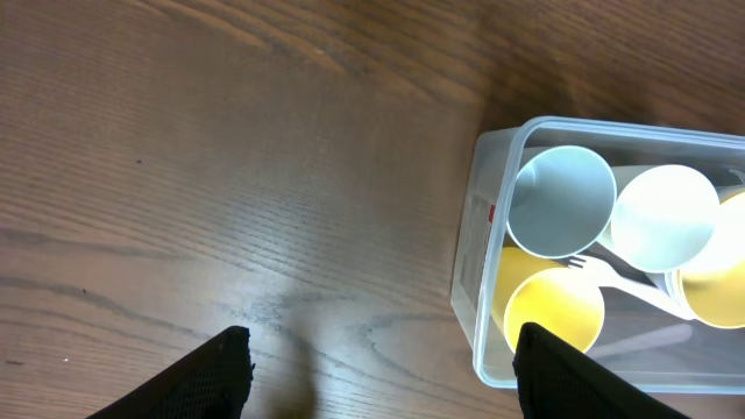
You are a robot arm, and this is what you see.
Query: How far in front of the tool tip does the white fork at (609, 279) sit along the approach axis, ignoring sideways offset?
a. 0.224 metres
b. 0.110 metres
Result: a
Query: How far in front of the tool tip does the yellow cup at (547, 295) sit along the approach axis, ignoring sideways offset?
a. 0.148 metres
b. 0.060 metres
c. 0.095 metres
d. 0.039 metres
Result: a
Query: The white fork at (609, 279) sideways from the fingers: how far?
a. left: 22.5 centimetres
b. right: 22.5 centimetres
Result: b
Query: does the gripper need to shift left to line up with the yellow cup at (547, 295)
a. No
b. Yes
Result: a
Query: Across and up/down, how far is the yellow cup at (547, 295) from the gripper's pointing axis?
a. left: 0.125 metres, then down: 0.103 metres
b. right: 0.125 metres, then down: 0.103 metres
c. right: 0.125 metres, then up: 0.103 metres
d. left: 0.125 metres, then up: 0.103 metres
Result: b
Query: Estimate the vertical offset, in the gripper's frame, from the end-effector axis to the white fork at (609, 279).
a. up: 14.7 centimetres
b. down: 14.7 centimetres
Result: b
